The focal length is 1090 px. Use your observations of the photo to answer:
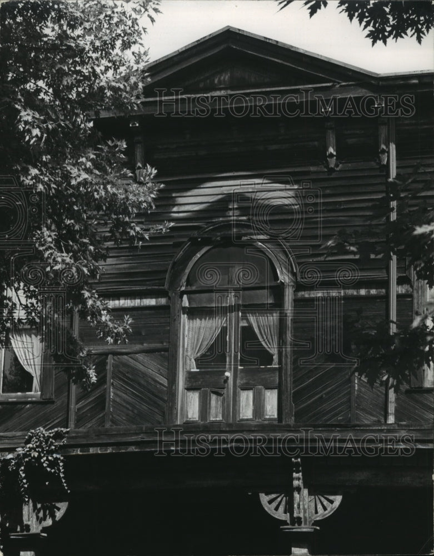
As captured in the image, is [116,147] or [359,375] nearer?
[359,375]

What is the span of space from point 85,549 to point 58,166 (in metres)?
5.69

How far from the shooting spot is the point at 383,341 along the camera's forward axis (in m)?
11.9

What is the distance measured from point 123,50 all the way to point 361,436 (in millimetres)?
6084

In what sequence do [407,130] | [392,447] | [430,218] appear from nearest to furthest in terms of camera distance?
[430,218]
[392,447]
[407,130]

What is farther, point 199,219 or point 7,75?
point 199,219

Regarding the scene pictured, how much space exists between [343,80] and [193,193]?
9.48 feet

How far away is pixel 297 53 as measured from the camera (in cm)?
1673

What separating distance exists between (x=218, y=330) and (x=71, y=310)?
2305 mm

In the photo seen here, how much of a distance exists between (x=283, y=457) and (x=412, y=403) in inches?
85.1

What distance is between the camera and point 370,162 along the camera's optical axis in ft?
54.7

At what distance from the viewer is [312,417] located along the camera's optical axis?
15.5 m

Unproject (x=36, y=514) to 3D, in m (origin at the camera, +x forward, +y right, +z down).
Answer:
(14.56, -2.40, 3.15)

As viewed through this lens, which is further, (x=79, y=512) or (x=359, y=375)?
(x=79, y=512)

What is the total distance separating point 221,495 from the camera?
49.6 ft

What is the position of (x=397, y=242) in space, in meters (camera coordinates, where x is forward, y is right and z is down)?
(11.95, 1.98, -0.39)

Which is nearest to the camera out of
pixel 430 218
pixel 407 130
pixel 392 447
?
pixel 430 218

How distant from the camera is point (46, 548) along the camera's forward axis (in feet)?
53.2

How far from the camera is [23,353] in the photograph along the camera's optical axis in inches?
656

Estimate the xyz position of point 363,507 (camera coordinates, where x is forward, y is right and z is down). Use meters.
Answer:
(15.44, 2.07, 3.24)

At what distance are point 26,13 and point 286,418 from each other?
6.59 metres

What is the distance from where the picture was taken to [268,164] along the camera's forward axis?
16953 mm

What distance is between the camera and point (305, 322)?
16.0 m
